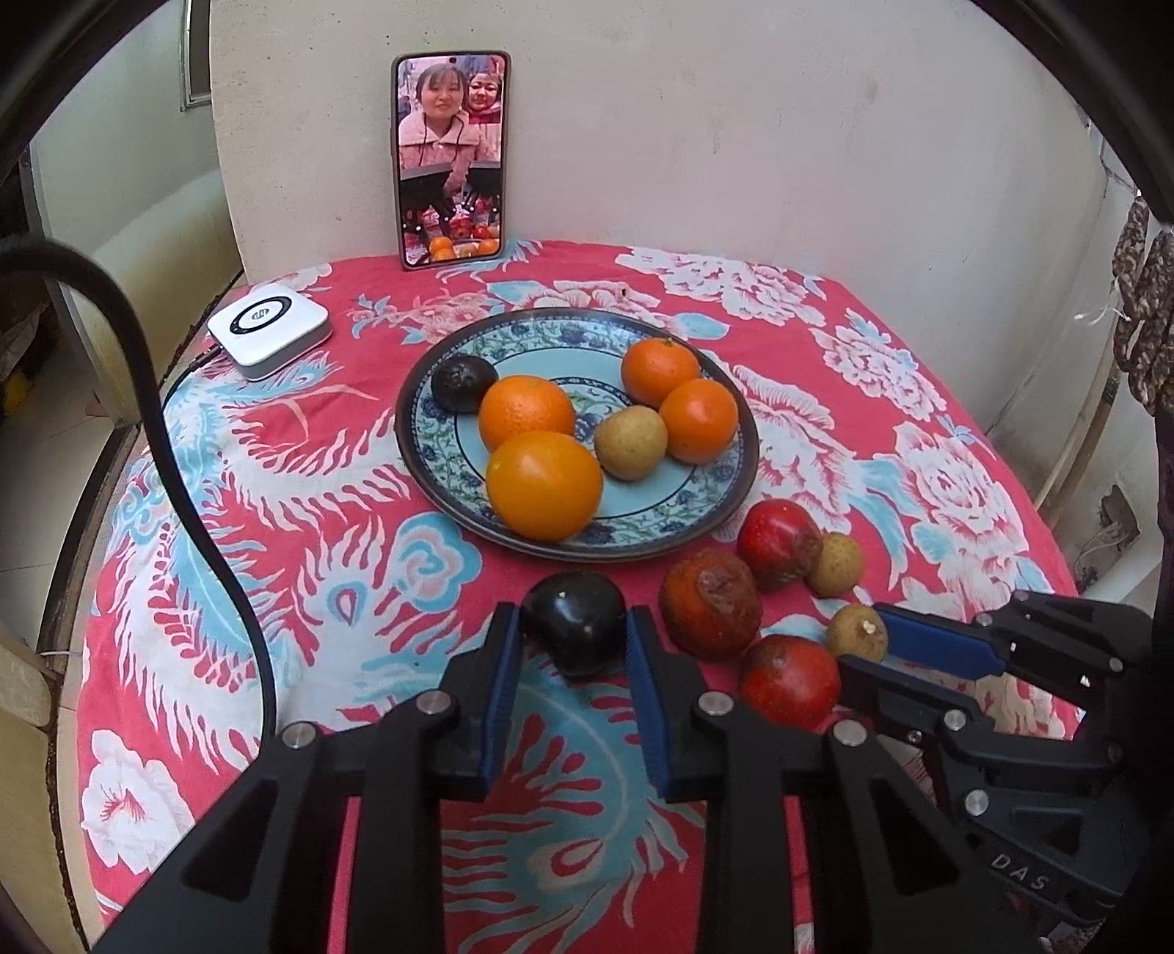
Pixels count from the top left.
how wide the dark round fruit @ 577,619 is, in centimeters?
Somewhere near 2.5 cm.
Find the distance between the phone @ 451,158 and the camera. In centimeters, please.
Looks like 22.4 cm.
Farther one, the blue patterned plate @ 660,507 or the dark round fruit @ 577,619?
The more distant is the blue patterned plate.
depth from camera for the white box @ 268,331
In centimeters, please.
The depth is 19.5 cm.
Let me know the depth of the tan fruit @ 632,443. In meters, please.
The depth is 0.152 m.
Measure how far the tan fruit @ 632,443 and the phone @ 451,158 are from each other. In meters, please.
Close to 0.239 m.
